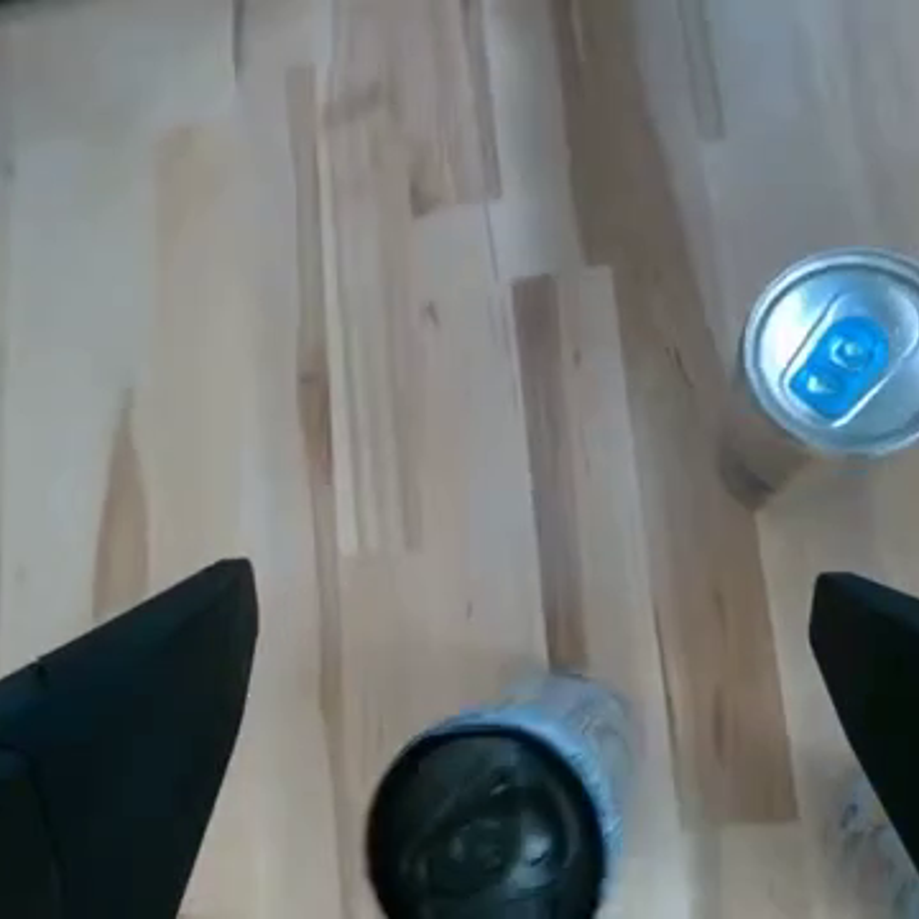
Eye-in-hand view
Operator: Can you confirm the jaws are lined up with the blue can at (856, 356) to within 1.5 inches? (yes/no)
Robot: No
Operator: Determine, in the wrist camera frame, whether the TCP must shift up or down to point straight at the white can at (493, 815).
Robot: The answer is down.
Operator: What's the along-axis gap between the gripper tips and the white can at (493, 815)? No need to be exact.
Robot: Around 2 inches forward.
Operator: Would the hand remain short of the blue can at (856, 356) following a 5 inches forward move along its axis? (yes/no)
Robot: No
